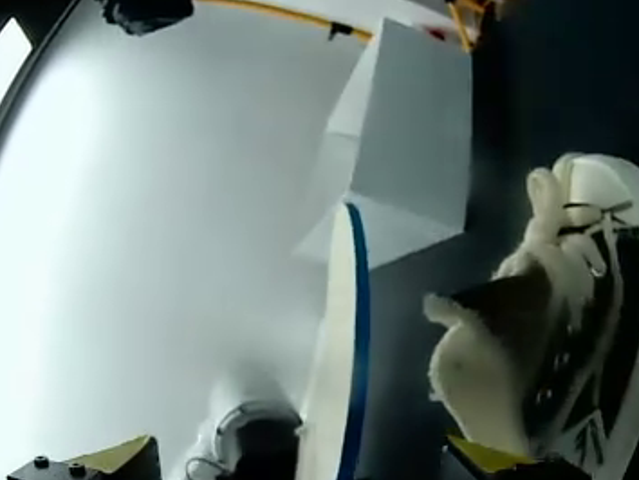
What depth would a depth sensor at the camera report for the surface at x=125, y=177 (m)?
around 1.54 metres

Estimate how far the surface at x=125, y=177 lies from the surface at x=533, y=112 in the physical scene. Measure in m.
around 1.62 metres

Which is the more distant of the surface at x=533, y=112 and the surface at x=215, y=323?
the surface at x=215, y=323

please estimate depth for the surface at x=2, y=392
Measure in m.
around 1.20 metres

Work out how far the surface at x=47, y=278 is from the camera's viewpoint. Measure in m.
around 1.38 metres

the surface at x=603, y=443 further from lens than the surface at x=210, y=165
no

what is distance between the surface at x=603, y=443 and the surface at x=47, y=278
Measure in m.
around 1.83 metres

